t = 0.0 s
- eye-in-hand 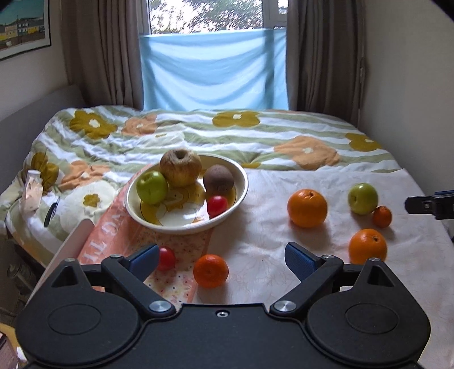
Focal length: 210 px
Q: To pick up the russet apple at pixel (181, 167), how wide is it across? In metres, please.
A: 0.070 metres
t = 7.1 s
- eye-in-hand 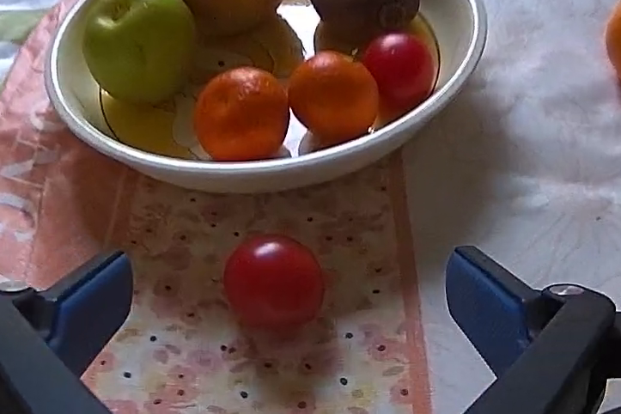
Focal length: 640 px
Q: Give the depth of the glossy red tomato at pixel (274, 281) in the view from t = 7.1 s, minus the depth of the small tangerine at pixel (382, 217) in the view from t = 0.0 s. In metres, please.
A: -0.068 metres
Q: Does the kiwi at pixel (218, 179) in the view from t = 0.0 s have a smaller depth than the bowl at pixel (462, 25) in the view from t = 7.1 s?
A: no
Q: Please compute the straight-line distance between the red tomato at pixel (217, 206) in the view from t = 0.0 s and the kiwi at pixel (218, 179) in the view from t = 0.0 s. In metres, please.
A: 0.052 metres
